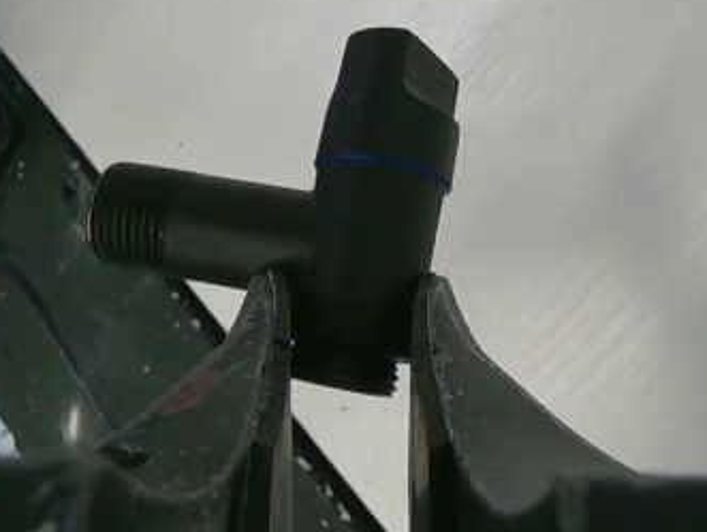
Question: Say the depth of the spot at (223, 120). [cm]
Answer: 33.0 cm

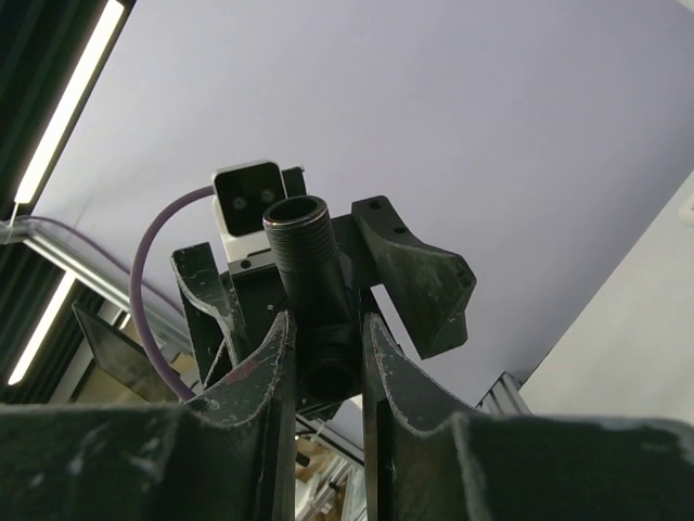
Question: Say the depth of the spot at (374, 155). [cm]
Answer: 73.8 cm

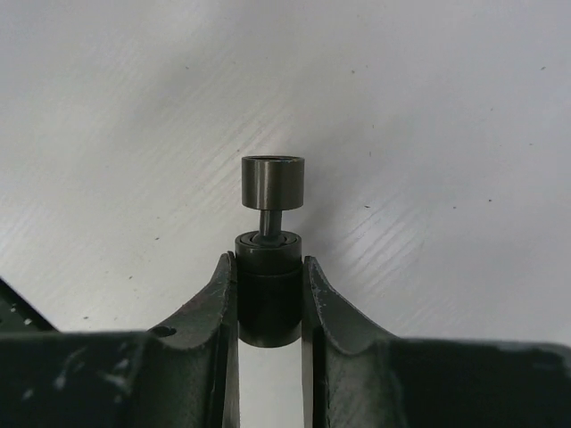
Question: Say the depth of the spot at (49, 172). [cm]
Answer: 17.2 cm

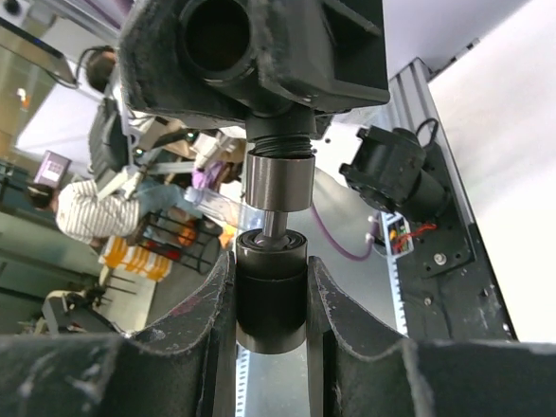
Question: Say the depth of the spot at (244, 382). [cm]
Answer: 67.7 cm

